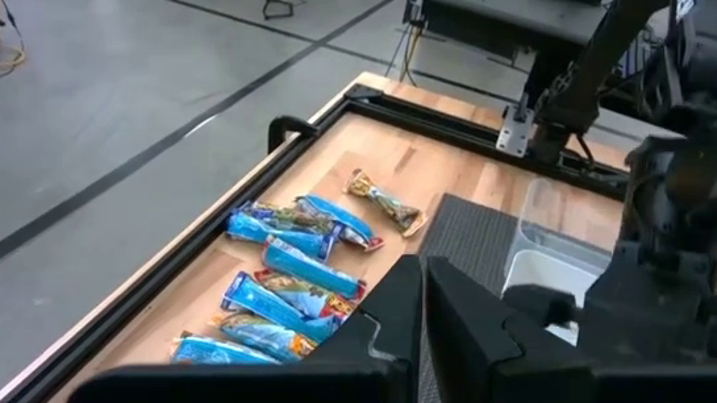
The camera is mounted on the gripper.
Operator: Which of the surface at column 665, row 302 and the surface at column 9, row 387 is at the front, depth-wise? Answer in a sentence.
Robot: The surface at column 665, row 302 is closest.
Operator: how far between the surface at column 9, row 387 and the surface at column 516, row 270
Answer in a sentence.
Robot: The distance is about 0.47 m.
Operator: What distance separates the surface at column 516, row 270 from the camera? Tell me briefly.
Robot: Looks like 0.45 m.
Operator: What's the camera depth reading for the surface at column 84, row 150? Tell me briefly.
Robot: 1.92 m.
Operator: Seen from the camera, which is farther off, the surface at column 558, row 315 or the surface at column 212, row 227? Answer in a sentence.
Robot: The farther one is the surface at column 212, row 227.
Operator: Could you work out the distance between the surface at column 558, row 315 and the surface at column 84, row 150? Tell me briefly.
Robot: Estimated: 2.13 m.
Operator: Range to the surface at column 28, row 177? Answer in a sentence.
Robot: That's 1.77 m.
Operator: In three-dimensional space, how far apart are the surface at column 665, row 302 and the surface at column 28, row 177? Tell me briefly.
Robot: Estimated: 2.15 m.
